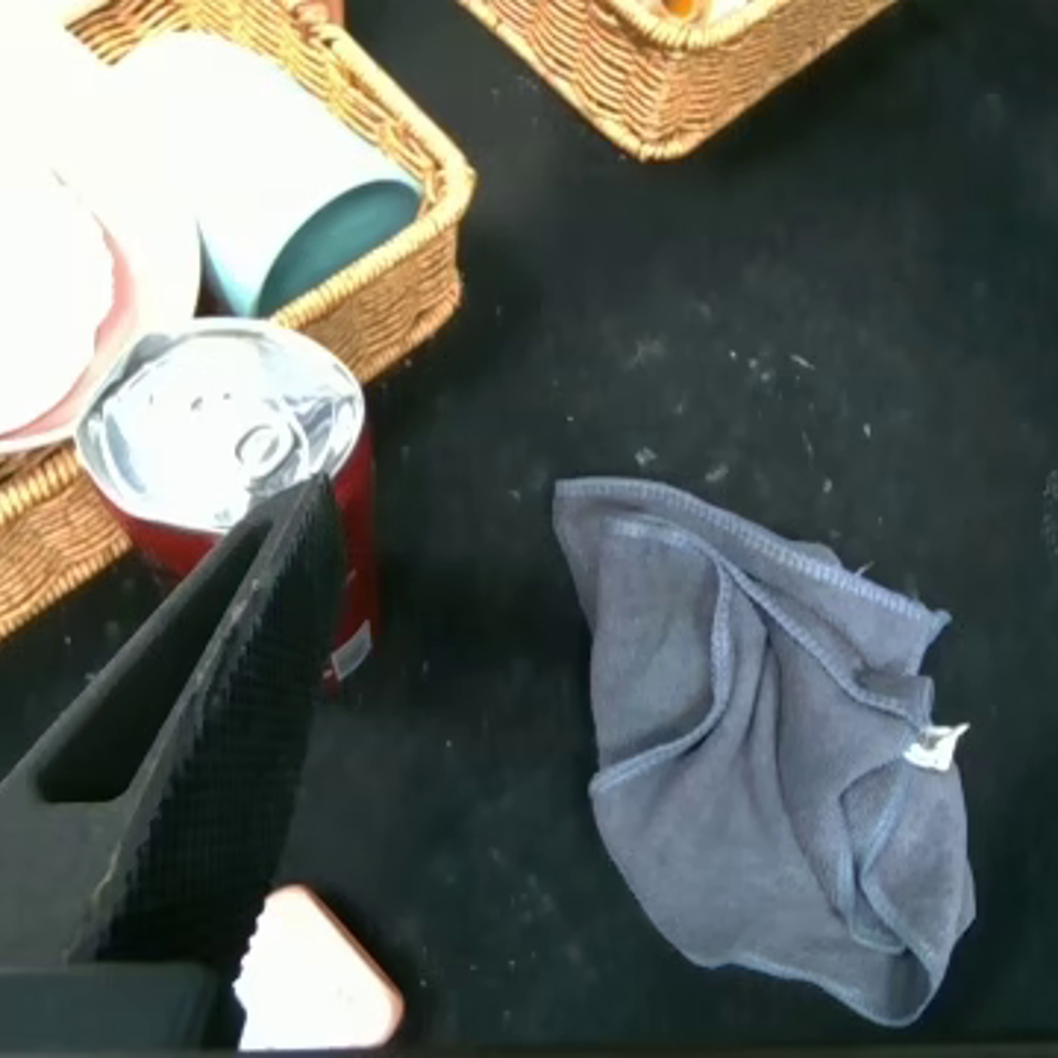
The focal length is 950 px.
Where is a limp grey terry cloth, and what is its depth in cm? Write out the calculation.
Pixel: (774, 789)
Edge pixels: (745, 521), (792, 977)
Size in the image = sqrt((792 - 745)^2 + (977 - 521)^2) = 458 px
Real size: about 15.3 cm
Distance from the camera = focal length * real size / size in the image = 950 * 15.3 / 458 = 31.7 cm
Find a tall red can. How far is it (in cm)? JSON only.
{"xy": [227, 412], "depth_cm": 20.1}
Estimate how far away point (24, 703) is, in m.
0.31
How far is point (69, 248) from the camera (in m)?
0.29
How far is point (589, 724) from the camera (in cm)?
33.7
